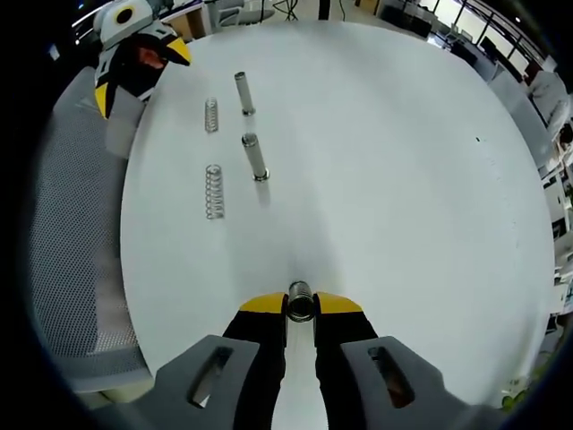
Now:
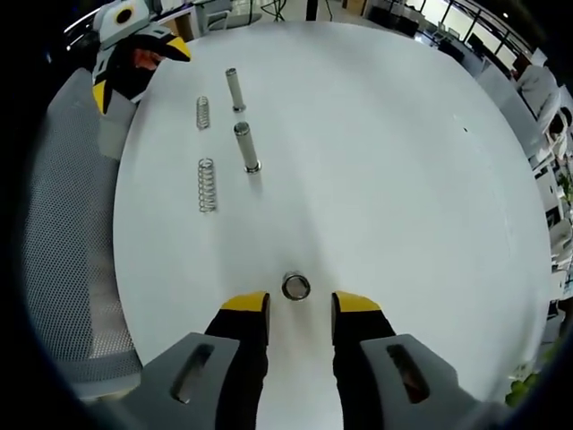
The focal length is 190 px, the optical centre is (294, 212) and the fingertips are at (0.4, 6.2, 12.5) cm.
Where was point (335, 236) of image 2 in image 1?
[343, 243]
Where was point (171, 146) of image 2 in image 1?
[178, 149]
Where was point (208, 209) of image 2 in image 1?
[215, 216]
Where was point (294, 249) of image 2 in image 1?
[303, 255]
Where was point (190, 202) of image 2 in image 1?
[197, 209]
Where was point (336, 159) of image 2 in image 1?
[345, 168]
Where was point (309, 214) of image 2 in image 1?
[317, 222]
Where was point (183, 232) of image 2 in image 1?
[190, 237]
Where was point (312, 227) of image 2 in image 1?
[321, 235]
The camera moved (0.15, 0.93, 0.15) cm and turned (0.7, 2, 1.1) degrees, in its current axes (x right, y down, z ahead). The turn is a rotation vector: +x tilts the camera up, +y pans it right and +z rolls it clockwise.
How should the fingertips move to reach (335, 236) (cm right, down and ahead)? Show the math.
Same point in image 1: (343, 243)
Lens distortion: small
With the camera's turn undone = (343, 243) rotated by (-0.7, -2, -1.1) degrees = (337, 244)
Shift in y = 244 - 236 = 8 px, too small to triangulate
Depth: about 16.1 cm
Right of the camera = (x - centre x) * depth / focal length = (335 - 294) * 16.1 / 190 = 3.5 cm
Down from the camera = (y - centre y) * depth / focal length = (236 - 212) * 16.1 / 190 = 2.0 cm
From the fingertips = (right, down, depth) - fingertips = (3.5, 2.0, 16.1) - (0.4, 6.2, 12.5) = (3.1, -4.2, 3.6) cm
Between the fingers? no
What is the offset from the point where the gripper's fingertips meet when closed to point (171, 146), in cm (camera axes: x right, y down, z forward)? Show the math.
Same point in image 1: (178, 149)
Lens distortion: too large to triangulate
Depth: about 18.7 cm
Right of the camera: about -15.0 cm
Down from the camera: about -8.1 cm
From the fingertips = (right, down, depth) - fingertips = (-15.0, -8.1, 18.7) - (0.4, 6.2, 12.5) = (-15.4, -14.3, 6.2) cm
Between the fingers? no
